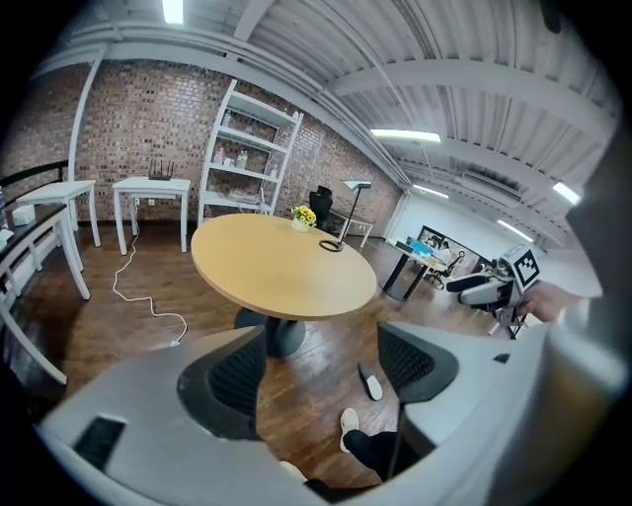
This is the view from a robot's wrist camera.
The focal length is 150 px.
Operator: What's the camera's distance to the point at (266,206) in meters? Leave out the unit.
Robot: 2.20
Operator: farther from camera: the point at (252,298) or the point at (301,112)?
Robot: point at (301,112)
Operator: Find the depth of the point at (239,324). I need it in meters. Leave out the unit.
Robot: 1.05
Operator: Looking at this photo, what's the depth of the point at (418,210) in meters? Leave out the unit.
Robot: 6.03
